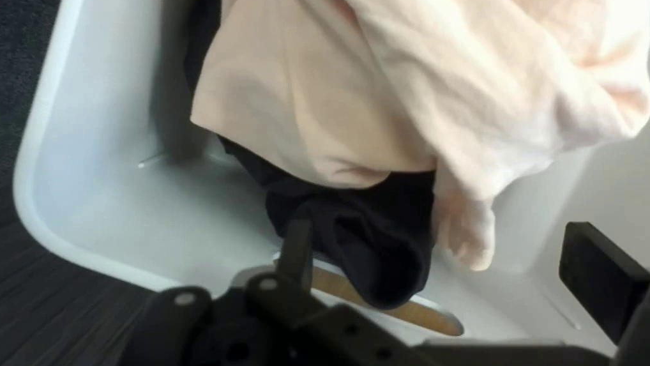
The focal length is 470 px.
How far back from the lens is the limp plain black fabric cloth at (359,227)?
About 22 cm
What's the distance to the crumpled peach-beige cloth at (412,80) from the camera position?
About 15 cm
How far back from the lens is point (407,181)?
About 22 cm
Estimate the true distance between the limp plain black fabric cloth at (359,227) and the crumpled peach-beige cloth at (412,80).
About 9 cm
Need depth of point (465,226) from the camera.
About 19 cm
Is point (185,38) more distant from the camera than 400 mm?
No
